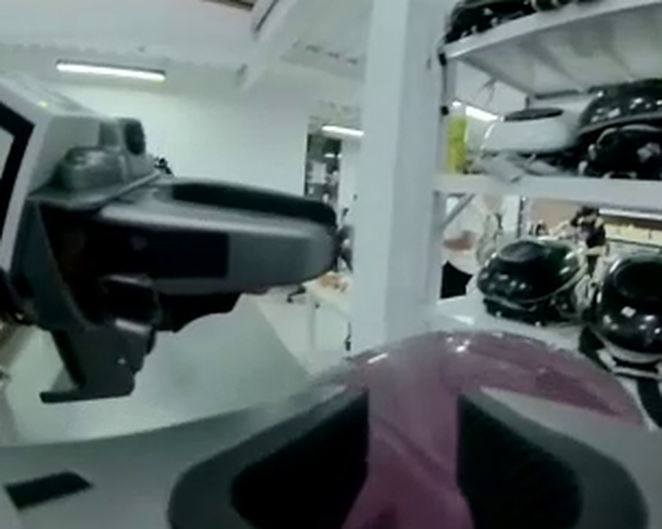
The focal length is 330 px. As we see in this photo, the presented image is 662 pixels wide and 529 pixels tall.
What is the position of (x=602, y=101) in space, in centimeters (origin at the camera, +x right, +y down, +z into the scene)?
(57.4, -35.0, 50.0)

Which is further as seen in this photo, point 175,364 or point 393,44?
point 175,364

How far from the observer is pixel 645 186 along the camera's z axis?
0.417 metres

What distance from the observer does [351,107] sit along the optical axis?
15.191 feet

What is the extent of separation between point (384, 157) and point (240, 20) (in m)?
2.963

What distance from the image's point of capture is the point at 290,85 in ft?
13.904

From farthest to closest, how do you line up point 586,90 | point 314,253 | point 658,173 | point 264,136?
point 264,136, point 586,90, point 658,173, point 314,253

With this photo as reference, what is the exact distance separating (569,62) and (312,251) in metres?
1.109

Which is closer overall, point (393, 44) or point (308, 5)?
point (393, 44)

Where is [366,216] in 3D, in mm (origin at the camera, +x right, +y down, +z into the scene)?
(120, -163, 1117)

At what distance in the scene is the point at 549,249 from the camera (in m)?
0.902

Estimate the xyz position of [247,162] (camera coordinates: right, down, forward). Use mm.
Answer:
(-1139, -1319, 4290)

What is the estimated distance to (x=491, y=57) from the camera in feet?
2.565

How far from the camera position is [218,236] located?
0.128 m

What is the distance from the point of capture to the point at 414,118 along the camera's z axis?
93.4 centimetres

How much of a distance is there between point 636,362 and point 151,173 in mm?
825

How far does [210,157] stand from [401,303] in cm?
379.4

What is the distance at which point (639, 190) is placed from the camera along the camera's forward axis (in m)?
0.430

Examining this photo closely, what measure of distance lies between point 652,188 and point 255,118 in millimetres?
4482

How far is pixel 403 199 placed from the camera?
990mm

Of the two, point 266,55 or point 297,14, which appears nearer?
point 297,14

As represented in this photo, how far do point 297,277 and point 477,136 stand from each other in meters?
0.913

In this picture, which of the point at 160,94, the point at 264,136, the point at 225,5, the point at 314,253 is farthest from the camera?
the point at 264,136
